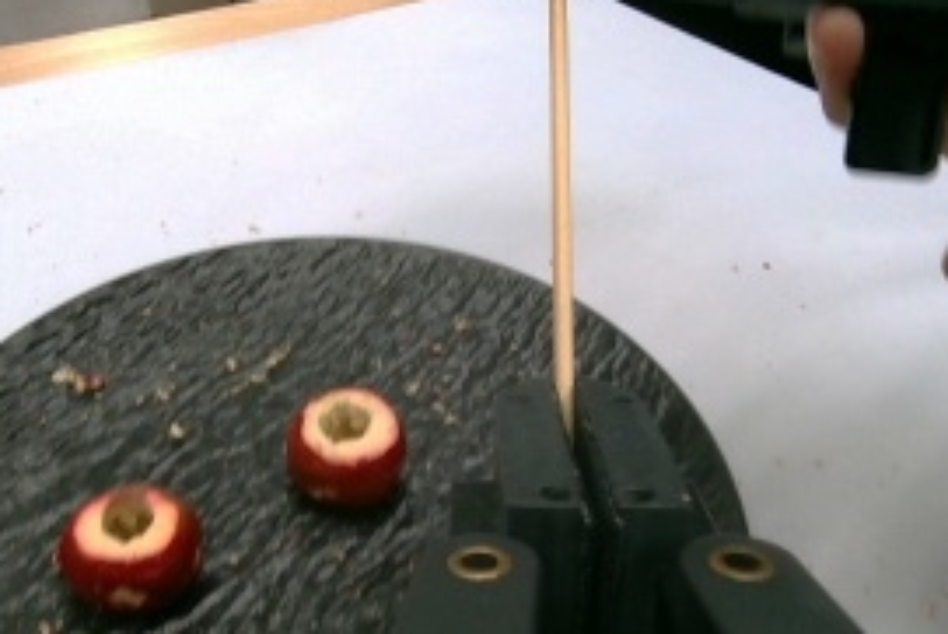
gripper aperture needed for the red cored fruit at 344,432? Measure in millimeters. around 29mm
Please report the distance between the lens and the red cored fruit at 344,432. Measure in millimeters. around 199mm
